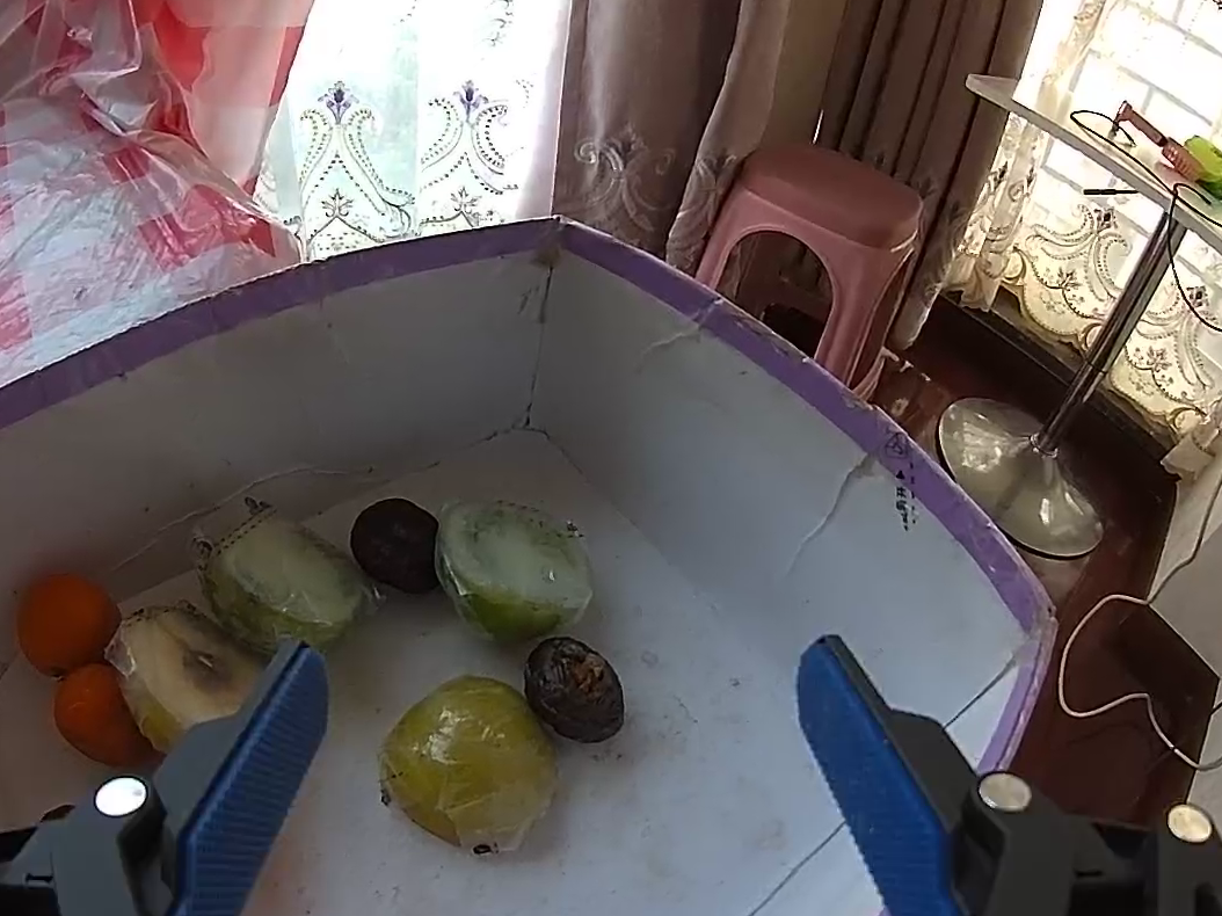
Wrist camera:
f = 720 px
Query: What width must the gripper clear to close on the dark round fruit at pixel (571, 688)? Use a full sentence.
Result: The width of the dark round fruit at pixel (571, 688) is 4 cm.
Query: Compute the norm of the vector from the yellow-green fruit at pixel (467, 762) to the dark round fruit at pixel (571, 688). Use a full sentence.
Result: As the crow flies, the yellow-green fruit at pixel (467, 762) to the dark round fruit at pixel (571, 688) is 4 cm.
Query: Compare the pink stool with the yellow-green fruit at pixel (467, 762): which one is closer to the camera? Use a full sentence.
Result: In the comparison between the pink stool and the yellow-green fruit at pixel (467, 762), the closer to the camera is the yellow-green fruit.
